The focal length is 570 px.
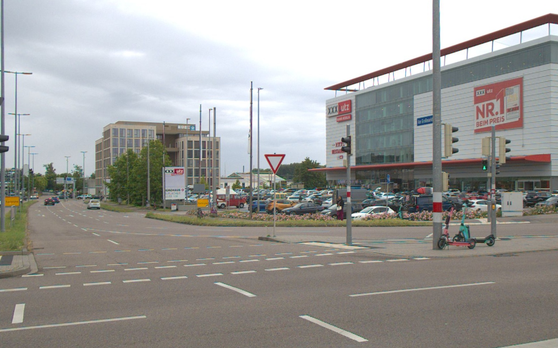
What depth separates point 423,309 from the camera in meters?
7.36

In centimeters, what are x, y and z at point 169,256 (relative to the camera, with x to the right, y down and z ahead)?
(-302, 218, 1575)

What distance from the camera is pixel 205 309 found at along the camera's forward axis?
791 centimetres

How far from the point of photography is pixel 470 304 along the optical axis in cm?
750

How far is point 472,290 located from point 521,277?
1700 millimetres

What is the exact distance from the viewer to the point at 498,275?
9984 mm

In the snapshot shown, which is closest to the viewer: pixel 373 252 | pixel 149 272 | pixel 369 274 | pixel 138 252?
pixel 369 274

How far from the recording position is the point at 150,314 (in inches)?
305

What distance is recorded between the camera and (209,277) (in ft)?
36.4

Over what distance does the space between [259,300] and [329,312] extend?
4.76 ft

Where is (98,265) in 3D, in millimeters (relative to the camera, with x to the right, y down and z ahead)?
(-4394, 2133, 13885)

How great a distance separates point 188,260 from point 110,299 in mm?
5786

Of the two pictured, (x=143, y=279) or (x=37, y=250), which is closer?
(x=143, y=279)

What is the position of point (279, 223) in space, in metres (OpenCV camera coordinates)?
(0.01, 2.90, 34.66)

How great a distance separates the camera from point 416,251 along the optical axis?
47.1ft

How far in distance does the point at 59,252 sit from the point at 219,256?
21.0 ft

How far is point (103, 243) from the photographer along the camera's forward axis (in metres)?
22.1

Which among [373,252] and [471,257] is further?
[373,252]

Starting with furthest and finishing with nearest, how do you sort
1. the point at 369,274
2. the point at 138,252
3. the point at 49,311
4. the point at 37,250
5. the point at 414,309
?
the point at 37,250
the point at 138,252
the point at 369,274
the point at 49,311
the point at 414,309

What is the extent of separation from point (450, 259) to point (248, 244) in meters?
8.20

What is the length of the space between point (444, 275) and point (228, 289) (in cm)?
390

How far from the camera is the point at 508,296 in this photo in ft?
26.6

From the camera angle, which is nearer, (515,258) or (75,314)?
(75,314)
